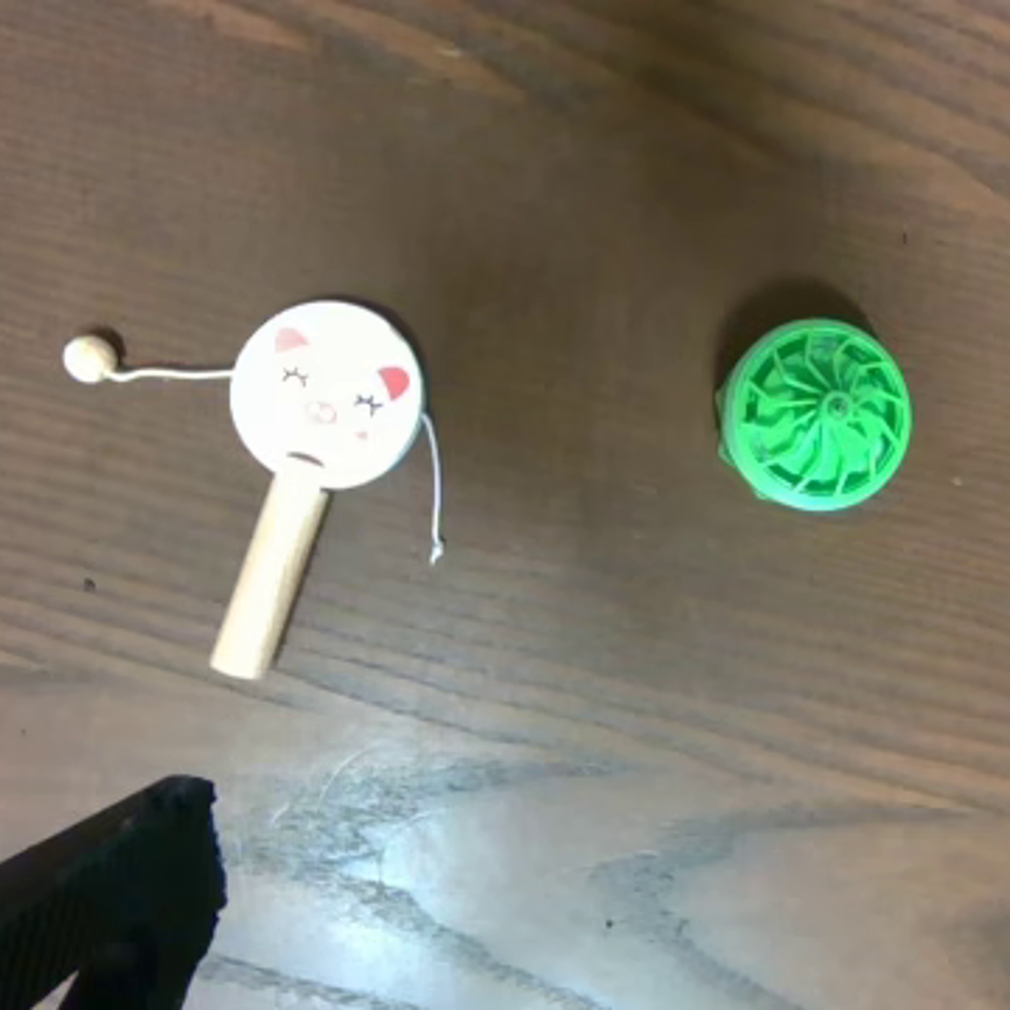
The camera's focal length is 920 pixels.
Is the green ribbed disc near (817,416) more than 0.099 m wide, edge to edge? No.
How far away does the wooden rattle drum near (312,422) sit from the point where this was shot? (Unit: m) 0.241 m.
